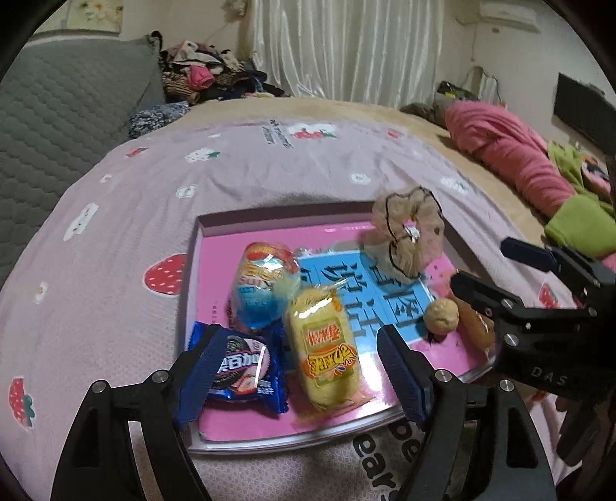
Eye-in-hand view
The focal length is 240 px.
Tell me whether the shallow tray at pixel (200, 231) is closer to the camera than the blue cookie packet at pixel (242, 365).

no

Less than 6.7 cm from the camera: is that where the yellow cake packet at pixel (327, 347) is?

no

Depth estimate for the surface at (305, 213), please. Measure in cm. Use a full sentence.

The surface at (305, 213) is at a depth of 27.5 cm.

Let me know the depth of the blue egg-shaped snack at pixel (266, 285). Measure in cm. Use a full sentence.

The distance between the lens and the blue egg-shaped snack at pixel (266, 285) is 16.9 cm.

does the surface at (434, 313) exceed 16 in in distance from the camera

no

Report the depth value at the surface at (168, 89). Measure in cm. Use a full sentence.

The surface at (168, 89) appears at a camera distance of 99.6 cm.

